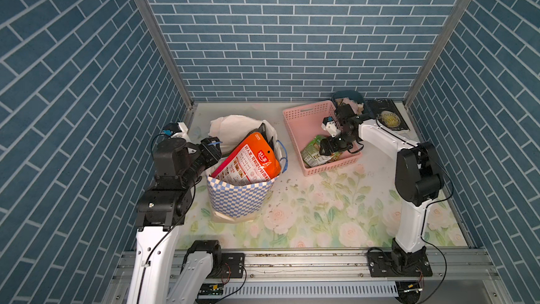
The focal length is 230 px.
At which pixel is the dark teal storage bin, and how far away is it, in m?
(354, 94), 1.203 m
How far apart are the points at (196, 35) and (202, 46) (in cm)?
5.1
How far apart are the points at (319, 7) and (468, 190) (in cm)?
88.8
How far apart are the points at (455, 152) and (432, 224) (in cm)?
29.9
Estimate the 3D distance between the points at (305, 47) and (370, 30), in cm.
28.0
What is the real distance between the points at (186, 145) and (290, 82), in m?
0.767
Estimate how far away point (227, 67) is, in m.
1.106
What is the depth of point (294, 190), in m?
0.928
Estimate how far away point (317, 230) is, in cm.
83.0
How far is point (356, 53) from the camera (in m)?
1.049
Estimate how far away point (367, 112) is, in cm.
114.0
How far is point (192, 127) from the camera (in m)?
1.134
